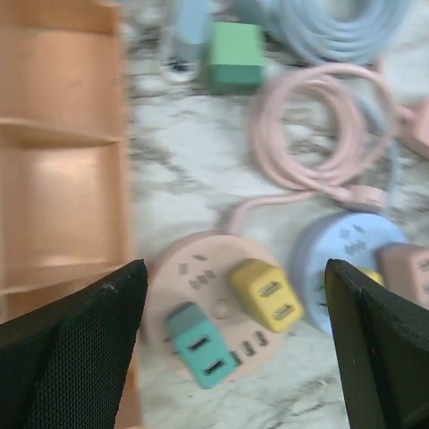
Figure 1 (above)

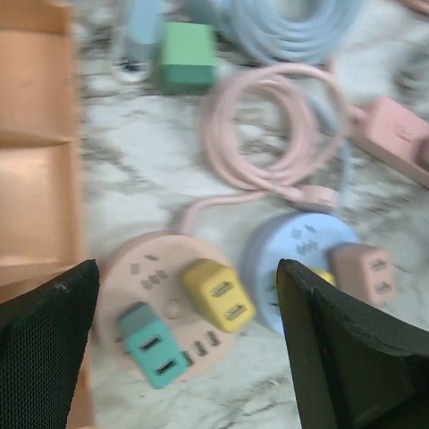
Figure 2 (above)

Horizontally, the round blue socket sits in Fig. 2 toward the right.
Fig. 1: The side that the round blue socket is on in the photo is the right.
